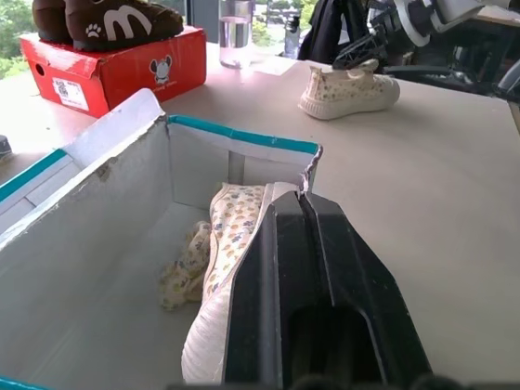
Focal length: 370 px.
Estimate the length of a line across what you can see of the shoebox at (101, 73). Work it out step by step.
Physical size ≈ 23.9 cm
Opposite edges: (34, 77), (205, 69)
Size in the image = √((205 − 34)² + (77 − 69)²) = 171 px
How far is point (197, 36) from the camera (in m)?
0.55
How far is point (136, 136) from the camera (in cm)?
26.0
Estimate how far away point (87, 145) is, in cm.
34.4
